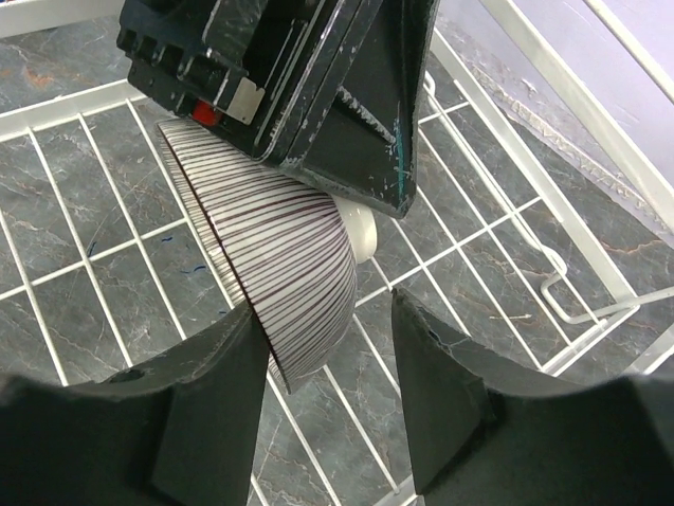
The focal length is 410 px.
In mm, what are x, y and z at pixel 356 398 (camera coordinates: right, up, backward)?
(11, -87, -245)

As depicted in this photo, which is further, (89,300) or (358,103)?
(89,300)

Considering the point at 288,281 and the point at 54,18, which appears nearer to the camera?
the point at 288,281

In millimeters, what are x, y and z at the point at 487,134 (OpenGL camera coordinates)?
(127, 100, -348)

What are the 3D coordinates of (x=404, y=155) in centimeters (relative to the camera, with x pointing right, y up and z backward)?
(2.4, 3.4, -14.5)

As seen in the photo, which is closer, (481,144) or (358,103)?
(358,103)

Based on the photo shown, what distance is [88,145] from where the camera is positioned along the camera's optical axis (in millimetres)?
268

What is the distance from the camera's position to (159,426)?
5.1cm

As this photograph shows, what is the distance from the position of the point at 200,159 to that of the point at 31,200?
0.653ft

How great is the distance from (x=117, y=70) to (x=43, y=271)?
0.15 metres

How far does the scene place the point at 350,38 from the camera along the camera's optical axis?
0.09 m

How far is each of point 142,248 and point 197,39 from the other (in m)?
0.18

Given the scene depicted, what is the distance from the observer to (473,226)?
0.31 meters

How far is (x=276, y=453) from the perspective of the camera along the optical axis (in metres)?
0.23

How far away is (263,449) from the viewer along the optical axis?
0.22 m

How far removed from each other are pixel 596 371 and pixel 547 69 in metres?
0.20

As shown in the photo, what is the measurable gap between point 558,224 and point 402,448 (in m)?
0.21

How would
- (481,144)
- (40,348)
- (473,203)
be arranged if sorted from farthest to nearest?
(481,144) → (473,203) → (40,348)

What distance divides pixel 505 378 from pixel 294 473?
7.42 inches

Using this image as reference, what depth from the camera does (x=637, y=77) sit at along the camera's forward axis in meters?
0.29

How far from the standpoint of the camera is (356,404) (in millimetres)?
244

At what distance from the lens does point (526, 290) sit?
299 millimetres

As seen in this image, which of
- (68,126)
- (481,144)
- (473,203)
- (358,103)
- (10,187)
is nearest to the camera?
(358,103)
